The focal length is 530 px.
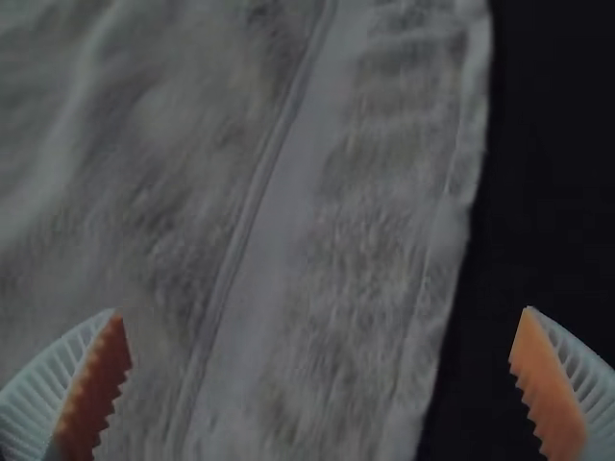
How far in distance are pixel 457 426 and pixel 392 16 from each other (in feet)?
0.637

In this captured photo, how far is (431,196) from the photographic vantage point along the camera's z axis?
0.669 feet

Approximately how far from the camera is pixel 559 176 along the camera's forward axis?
0.202 m

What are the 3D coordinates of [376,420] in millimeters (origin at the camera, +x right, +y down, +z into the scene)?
(22, 63, 176)

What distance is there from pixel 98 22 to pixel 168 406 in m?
0.222

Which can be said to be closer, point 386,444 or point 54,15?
point 386,444

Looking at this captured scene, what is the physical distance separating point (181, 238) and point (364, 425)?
10.4 cm

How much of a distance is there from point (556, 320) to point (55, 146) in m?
0.246

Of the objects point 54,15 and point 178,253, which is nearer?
point 178,253

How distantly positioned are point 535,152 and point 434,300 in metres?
0.081

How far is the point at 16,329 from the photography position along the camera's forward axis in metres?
0.208

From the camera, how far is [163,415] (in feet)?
0.613

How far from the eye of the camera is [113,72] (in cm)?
24.5

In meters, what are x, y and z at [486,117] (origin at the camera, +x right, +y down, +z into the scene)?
(0.075, -0.054, 0.215)

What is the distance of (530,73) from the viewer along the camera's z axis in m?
0.224

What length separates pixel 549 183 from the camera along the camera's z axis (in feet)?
0.661

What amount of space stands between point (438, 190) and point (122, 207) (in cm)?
13.3

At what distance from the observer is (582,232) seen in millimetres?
191

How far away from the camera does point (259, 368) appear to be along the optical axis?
7.41 inches

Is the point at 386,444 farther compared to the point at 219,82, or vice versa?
the point at 219,82

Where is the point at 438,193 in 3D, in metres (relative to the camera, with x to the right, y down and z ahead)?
(0.049, -0.019, 0.204)
